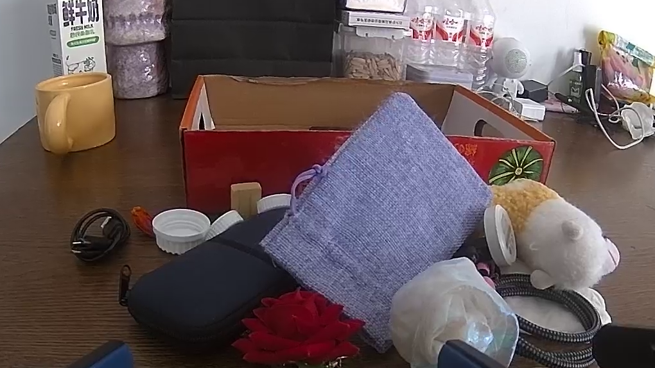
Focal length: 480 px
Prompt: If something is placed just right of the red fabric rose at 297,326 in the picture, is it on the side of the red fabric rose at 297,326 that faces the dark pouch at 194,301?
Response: no

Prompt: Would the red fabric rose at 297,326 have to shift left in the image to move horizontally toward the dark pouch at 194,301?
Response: yes

